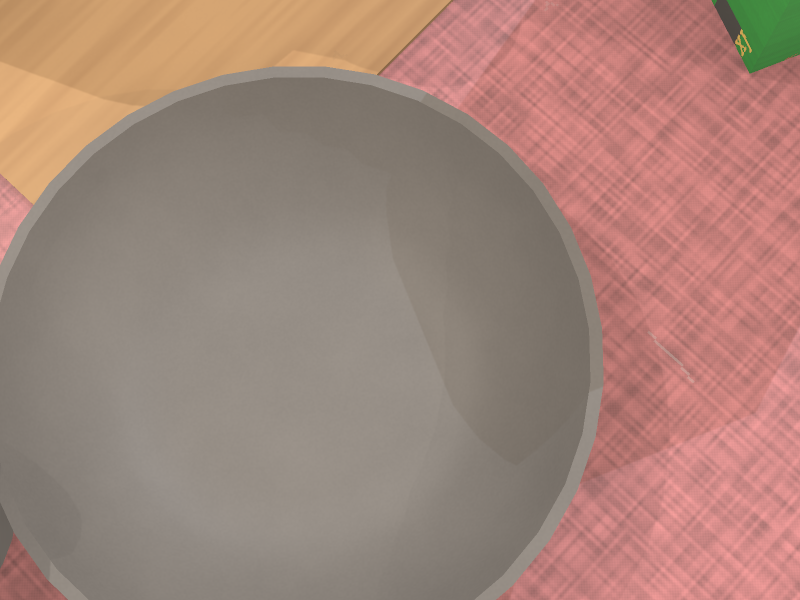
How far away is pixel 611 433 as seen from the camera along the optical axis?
30.3 centimetres

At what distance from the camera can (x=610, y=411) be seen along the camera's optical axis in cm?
30.4

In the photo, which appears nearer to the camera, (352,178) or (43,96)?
(352,178)

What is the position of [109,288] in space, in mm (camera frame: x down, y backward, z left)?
(-3, -303, 74)

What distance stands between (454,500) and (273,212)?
8.9cm

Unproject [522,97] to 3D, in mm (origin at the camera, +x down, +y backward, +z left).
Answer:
(-56, -328, -34)

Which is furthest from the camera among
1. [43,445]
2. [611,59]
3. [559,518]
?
[611,59]

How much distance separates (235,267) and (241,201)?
0.057 feet

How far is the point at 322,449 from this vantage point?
0.980 ft

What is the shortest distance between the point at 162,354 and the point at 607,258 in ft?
0.39

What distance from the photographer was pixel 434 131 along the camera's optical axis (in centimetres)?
29.5

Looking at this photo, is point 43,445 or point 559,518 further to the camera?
point 43,445

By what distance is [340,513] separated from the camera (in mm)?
294

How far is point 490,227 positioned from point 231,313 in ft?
0.23

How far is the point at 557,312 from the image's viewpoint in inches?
11.23

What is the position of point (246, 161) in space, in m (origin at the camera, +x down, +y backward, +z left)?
(-0.036, -0.308, 0.040)

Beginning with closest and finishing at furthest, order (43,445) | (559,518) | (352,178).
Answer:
(559,518), (43,445), (352,178)

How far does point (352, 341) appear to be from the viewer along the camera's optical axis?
0.31m

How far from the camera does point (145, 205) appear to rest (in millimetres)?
304

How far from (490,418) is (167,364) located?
0.08 metres

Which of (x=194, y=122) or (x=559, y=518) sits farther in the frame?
(x=194, y=122)

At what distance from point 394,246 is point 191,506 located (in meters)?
0.08

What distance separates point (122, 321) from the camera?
30.5 cm
